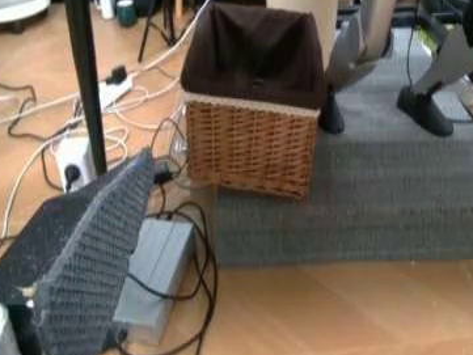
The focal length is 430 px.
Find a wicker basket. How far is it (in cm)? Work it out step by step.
Position in the image: (246, 144)
Endpoints: (188, 137), (314, 155)
Size in pixels = √((314 - 188)² + (155 - 137)²) = 127 px
Actual size ≈ 29.5 cm
Distance from the camera = focal length · actual size / size in pixels = 430 · 29.5 / 127 = 99.9 cm
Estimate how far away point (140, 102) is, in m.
1.652
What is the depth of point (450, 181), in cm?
110.9
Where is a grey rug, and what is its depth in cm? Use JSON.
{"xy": [397, 193], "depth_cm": 107.6}
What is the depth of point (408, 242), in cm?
105.5
